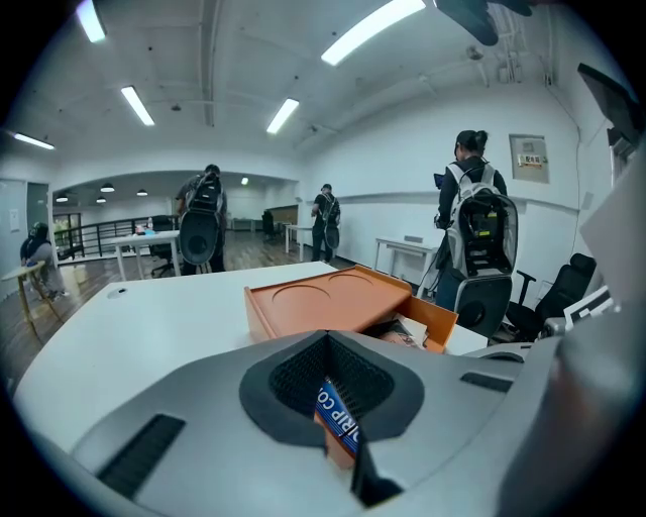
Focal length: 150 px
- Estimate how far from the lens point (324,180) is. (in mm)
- ~3730 millimetres.
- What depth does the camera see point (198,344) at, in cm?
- ~17.5 centimetres.
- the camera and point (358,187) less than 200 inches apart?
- Yes.
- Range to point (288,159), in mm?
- ~4071 millimetres.
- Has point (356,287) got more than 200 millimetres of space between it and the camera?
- Yes.
